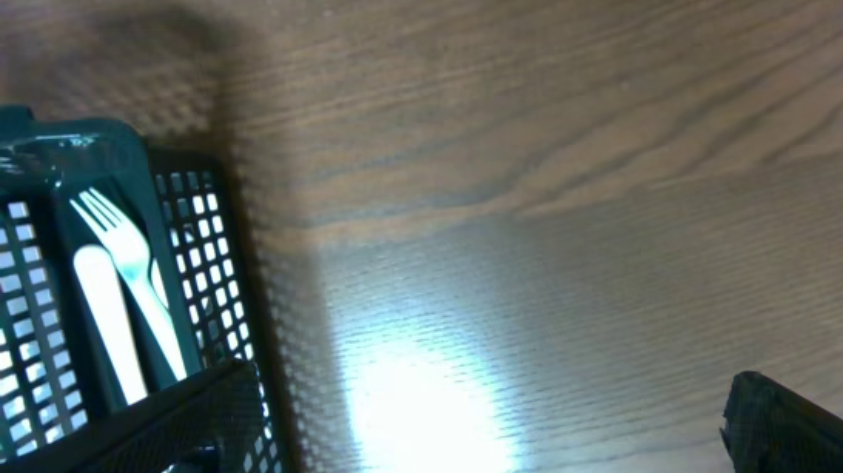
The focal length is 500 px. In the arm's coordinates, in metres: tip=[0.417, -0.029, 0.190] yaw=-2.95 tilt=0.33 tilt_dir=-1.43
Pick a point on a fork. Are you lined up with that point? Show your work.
Fork: at (117, 233)
Spot straight below the gripper: (485, 246)
Offset right in the picture ≈ -0.211 m
Offset up in the picture ≈ 0.008 m
Picture right, in the arm's axes = (cos(yaw), sin(yaw)) = (cos(-2.95), sin(-2.95)) = (-0.982, -0.190)
Picture up, in the arm's axes = (-sin(yaw), cos(yaw)) = (0.190, -0.982)
Move = offset right × picture right + offset up × picture up = -0.211 × (-0.982, -0.190) + 0.008 × (0.190, -0.982) = (0.209, 0.032) m
Goal = tip + move = (0.417, -0.029) + (0.209, 0.032) = (0.626, 0.003) m
Distance to move = √(0.209² + 0.032²) = 0.211 m
Lined up (within 0.02 m)? 0.211 ≥ 0.02, so no
